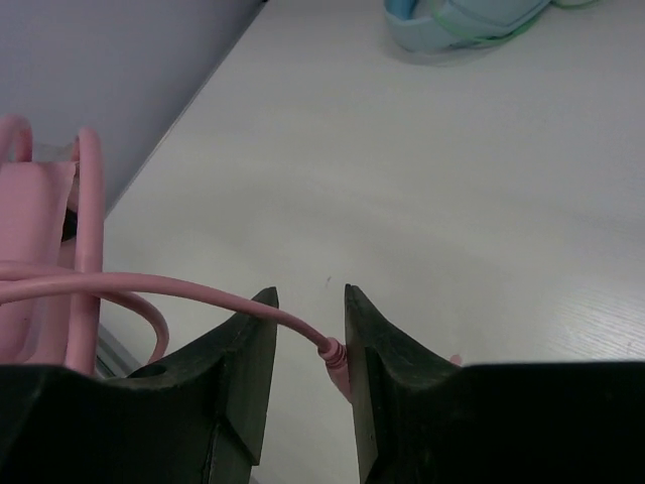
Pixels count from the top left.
Where along the depth axis is the point at (168,273), counting from the camera, in metres? Reply in plain English.
=> Roughly 0.511 m.
Depth reading at the point at (616,353), in metres? Reply in plain English.
=> That's 0.280 m.
what depth is the point at (123,355) at
Answer in metres. Reply in plain English.
=> Somewhere near 0.481 m.
In this picture, how far from the camera is the point at (319,238), in metres? Reply in plain English.
=> It's about 0.435 m away.
How far is the point at (321,259) located from the point at (319,238), in metres? Reply in plain English.
=> 0.026 m
From where the camera is, is the point at (552,214) the more distant one compared to the point at (321,259)?
=> Nope.
Please report the distance between the lens and the point at (437,198). Answer in metres. Reply in plain English.
=> Somewhere near 0.397 m.
